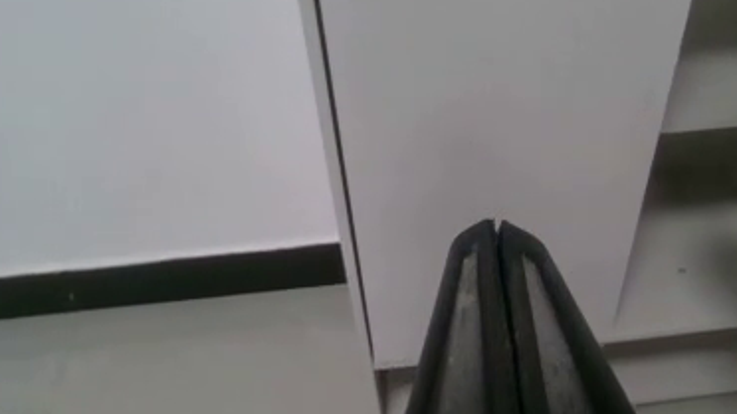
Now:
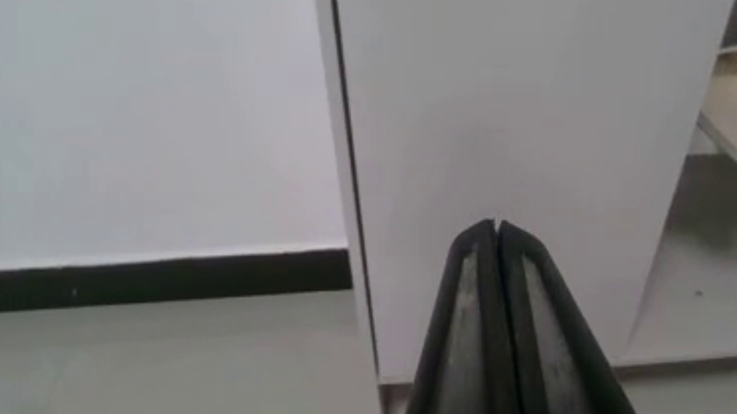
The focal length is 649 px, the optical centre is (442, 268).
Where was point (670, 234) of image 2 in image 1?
[651, 216]
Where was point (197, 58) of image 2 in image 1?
[184, 60]
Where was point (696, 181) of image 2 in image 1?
[675, 164]
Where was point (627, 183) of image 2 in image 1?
[603, 158]
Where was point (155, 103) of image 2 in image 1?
[145, 106]
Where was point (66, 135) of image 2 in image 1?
[59, 140]
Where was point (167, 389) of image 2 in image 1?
[166, 387]
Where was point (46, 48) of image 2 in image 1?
[37, 55]
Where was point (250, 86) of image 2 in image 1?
[238, 85]
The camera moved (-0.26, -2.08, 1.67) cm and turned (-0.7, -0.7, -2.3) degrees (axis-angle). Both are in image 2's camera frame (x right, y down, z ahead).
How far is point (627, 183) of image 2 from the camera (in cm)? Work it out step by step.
Same point in image 1: (603, 158)
Lens distortion: small
With the camera's turn undone = (603, 158) rotated by (0.7, 0.7, 2.3) degrees = (616, 156)
Parallax in y = 156 − 183 = -27 px
Pixels from centre = 156 − 268 = -112 px
Depth = (focal length × move down − pixels from centre × move ahead) / parallax = (649 × (-2.08) − (-112) × 1.67) / (-27) = (-1349.92 − (-187.04)) / (-27) = -1162.88 / (-27) = 43.1 cm
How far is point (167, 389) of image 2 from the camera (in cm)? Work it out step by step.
Same point in image 1: (166, 387)
Lens distortion: small
With the camera's turn undone = (166, 387) rotated by (0.7, 0.7, 2.3) degrees = (172, 367)
Parallax in y = 367 − 389 = -22 px
Pixels from centre = 367 − 268 = 99 px
Depth = (focal length × move down − pixels from centre × move ahead) / parallax = (649 × (-2.08) − 99 × 1.67) / (-22) = (-1349.92 − 165.33) / (-22) = -1515.25 / (-22) = 68.9 cm
